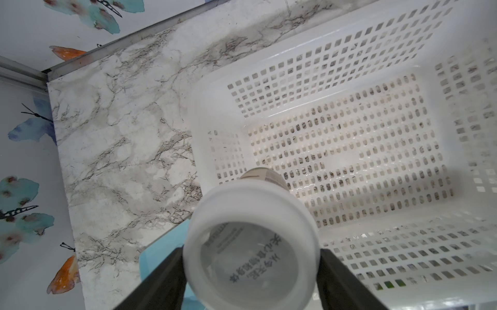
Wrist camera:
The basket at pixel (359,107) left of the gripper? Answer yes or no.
no
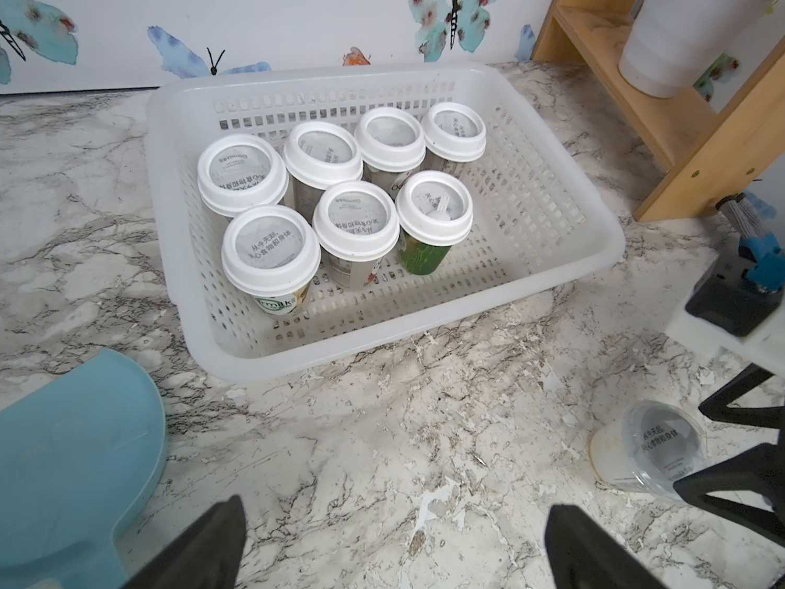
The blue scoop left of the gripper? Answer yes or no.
yes
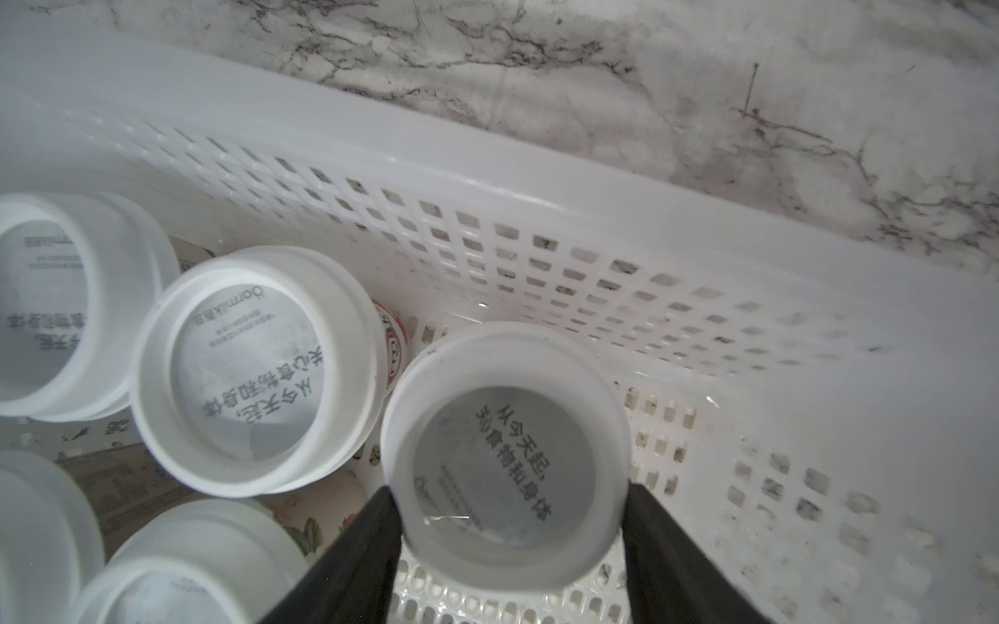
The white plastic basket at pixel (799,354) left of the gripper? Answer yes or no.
no
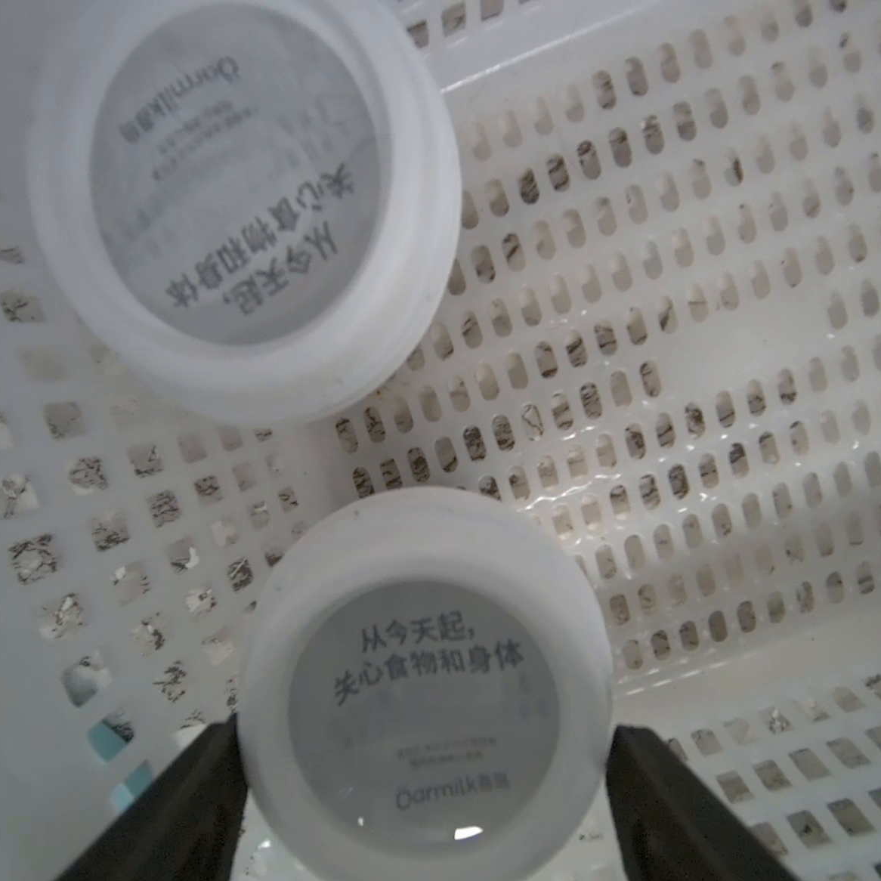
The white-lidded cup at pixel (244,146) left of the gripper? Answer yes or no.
yes
